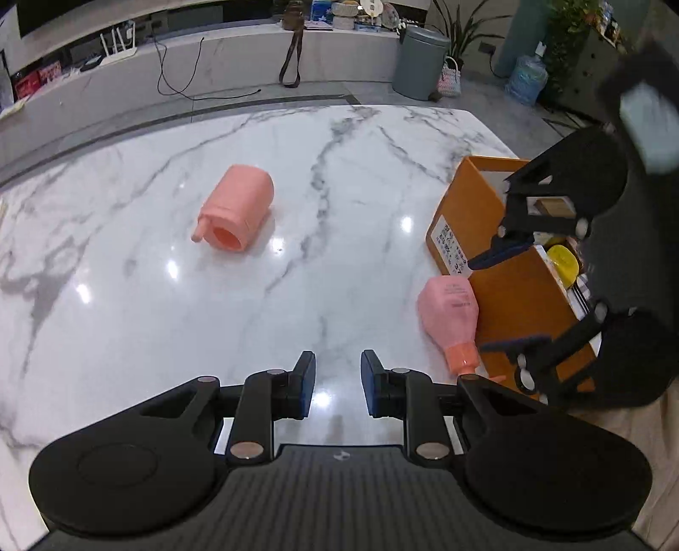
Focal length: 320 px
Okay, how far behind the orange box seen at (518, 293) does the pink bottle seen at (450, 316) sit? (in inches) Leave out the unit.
1.5

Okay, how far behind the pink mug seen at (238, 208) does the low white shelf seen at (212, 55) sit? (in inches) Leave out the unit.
34.7

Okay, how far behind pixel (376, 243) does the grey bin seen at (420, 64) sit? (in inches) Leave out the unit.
39.7

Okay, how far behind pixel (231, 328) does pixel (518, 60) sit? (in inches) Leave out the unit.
58.9

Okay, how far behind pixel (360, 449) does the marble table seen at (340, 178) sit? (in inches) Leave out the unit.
12.7

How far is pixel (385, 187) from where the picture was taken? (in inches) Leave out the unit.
15.2

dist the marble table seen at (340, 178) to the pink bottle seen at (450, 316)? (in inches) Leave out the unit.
8.9

